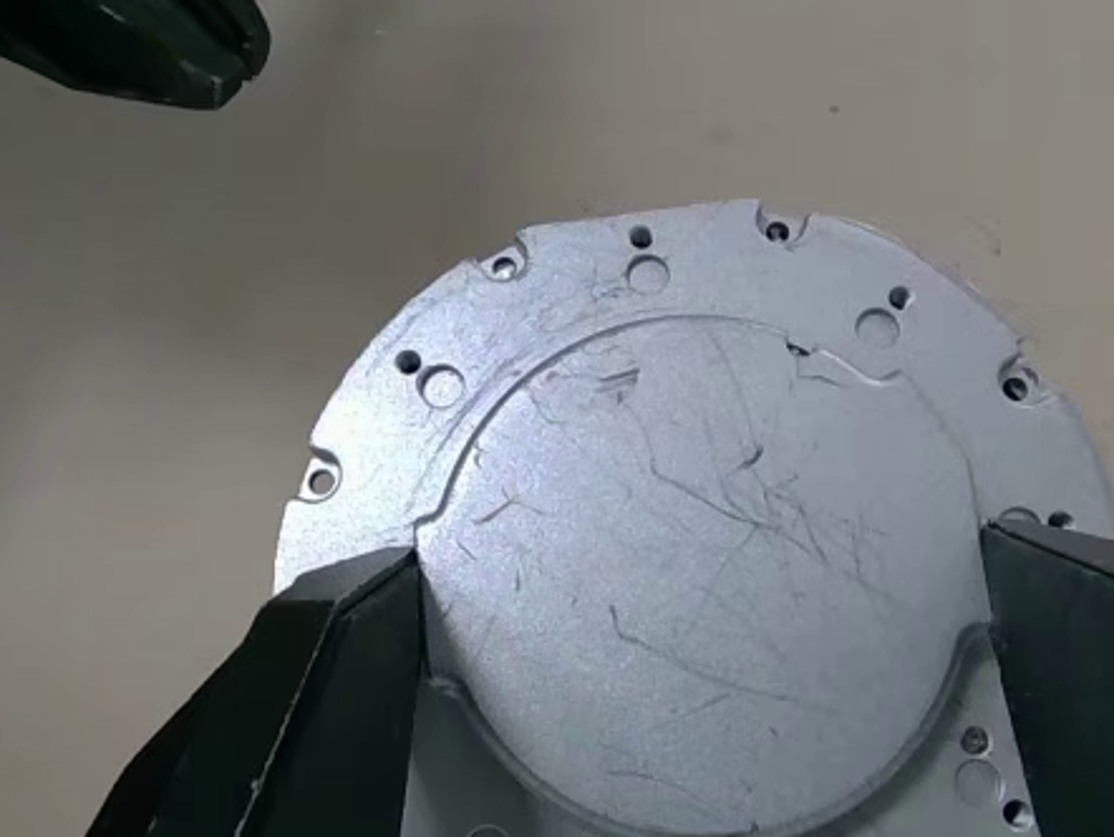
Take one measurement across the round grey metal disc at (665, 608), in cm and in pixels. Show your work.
Physical span ≈ 7.2 cm
Edges: (284, 532), (994, 674)
Apparent span = √((994 - 284)² + (674 - 532)²) = 724 px
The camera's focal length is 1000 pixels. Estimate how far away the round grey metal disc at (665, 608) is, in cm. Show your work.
Distance = focal length · physical span / apparent span = 1000 · 7.2 / 724 = 9.9 cm
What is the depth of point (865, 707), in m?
0.09
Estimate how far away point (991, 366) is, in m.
0.10
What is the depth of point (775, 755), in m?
0.09
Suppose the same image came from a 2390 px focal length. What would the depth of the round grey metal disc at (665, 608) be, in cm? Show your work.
Distance = focal length · physical span / apparent span = 2390 · 7.2 / 724 = 23.8 cm
